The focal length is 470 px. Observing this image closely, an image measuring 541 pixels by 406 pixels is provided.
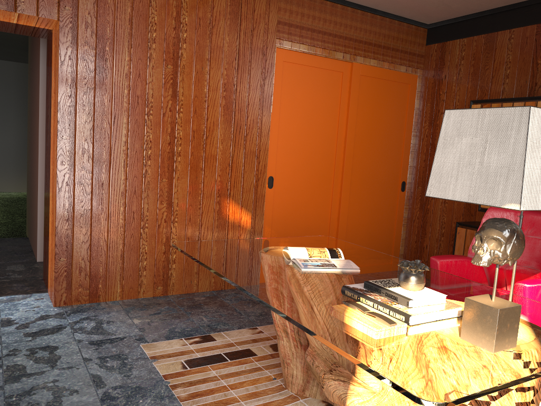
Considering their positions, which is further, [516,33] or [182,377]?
[516,33]

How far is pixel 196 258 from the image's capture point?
237 centimetres

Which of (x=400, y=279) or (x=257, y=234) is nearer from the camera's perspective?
(x=400, y=279)

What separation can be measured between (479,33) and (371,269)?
300 cm

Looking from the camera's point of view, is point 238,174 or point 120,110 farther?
point 238,174

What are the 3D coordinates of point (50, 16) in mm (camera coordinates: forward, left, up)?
(3052, 1434, 1213)

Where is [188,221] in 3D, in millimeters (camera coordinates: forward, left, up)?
(3731, 654, -149)

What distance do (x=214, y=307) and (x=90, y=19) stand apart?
86.8 inches

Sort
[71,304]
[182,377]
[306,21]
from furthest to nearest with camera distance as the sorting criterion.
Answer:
[306,21]
[71,304]
[182,377]

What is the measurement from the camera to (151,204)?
356cm

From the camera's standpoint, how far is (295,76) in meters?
4.12

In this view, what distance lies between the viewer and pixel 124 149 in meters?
3.41

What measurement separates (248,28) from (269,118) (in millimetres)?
737

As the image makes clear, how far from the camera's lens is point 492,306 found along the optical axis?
1438mm

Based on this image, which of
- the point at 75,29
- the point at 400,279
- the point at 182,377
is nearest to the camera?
the point at 400,279

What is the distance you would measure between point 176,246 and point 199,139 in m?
1.31

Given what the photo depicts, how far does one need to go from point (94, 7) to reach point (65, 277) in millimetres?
1875

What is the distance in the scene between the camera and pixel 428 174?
4775 mm

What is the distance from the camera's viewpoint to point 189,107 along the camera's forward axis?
3609mm

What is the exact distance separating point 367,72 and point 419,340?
345 centimetres

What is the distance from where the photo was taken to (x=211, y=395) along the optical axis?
7.47ft

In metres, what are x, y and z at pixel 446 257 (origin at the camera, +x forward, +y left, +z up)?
(2.72, -1.02, -0.32)

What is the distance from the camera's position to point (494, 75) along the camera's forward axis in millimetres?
4148
